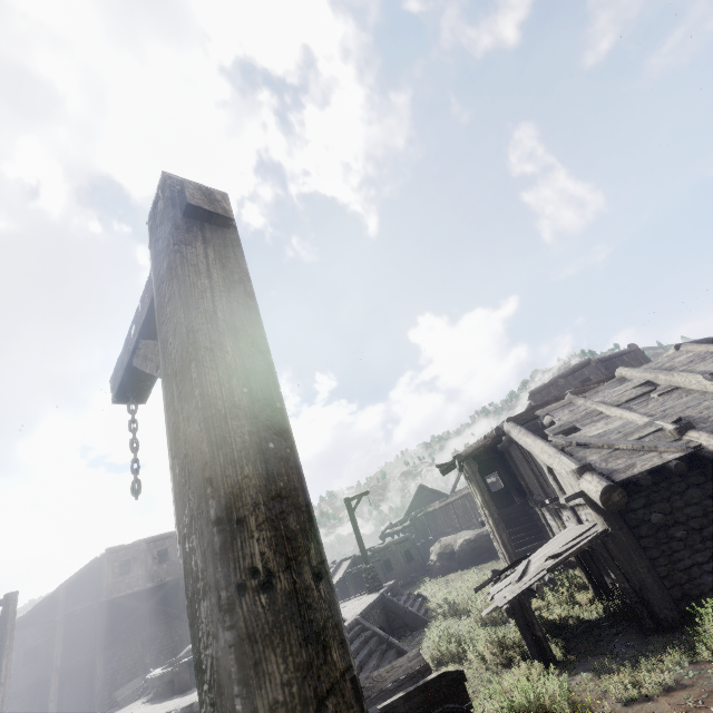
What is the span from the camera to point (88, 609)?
25125mm

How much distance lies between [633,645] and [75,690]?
3526 cm

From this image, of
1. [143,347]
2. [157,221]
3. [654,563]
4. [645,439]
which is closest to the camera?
[157,221]

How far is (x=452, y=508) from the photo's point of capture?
37.5 metres

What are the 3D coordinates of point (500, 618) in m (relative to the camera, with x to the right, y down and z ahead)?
(4.54, 8.25, 11.21)

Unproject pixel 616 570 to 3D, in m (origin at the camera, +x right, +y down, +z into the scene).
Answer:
(5.67, 4.67, 7.77)

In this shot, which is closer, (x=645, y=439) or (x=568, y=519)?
(x=645, y=439)

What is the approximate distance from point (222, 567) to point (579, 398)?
49.2 ft

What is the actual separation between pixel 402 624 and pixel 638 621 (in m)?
10.1

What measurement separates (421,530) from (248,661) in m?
45.9

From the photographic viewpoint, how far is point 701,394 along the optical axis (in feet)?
32.4

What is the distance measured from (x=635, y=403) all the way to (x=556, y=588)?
21.9 ft

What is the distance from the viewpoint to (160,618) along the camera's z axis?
84.0ft

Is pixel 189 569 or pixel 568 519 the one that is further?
pixel 568 519

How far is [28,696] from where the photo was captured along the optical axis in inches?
928

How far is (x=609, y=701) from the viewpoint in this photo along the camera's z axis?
567 cm

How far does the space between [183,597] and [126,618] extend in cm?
359

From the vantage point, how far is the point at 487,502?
43.9 feet

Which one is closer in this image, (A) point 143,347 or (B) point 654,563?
(A) point 143,347

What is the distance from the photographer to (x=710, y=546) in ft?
24.8

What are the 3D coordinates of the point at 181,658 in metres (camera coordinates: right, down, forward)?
(-7.40, 12.76, 15.04)

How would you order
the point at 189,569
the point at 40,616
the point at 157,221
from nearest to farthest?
the point at 189,569
the point at 157,221
the point at 40,616

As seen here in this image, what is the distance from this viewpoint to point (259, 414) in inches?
42.7
